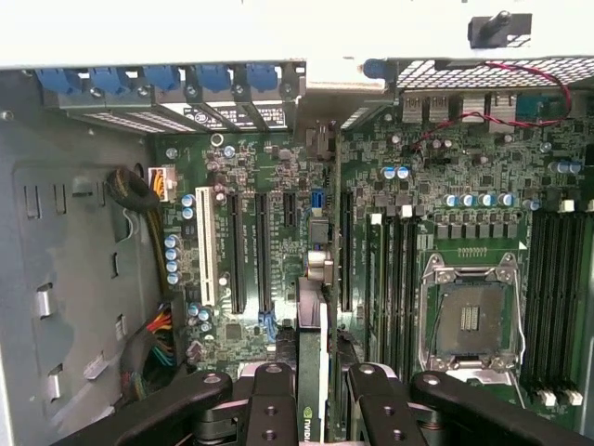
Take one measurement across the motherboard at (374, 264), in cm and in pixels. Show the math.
Physical span ≈ 31.1 cm
Edge pixels: (167, 258), (582, 272)
Span in the image = √((582 - 167)² + (272 - 258)²) = 415 px
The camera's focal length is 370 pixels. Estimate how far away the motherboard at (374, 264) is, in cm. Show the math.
Depth = focal length × physical span / span in the image = 370 × 31.1 / 415 = 27.7 cm
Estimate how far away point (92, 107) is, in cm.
15.5
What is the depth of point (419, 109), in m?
0.24
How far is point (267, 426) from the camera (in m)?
0.08
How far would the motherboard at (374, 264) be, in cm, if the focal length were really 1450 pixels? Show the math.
Depth = focal length × physical span / span in the image = 1450 × 31.1 / 415 = 108.7 cm
